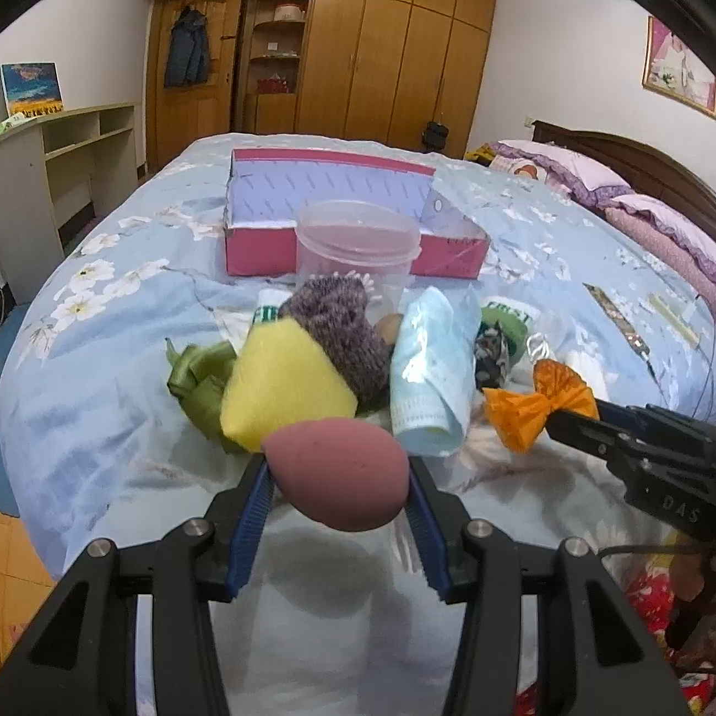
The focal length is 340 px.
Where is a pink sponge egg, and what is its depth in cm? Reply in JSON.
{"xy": [340, 474], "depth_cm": 9.8}
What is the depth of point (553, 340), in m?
0.252
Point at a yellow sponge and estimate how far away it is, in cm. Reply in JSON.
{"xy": [282, 380], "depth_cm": 14.3}
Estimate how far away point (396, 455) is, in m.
0.103
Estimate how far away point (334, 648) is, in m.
0.107
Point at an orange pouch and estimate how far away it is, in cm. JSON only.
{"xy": [536, 402], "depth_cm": 16.1}
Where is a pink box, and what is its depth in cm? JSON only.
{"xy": [261, 253], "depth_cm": 27.8}
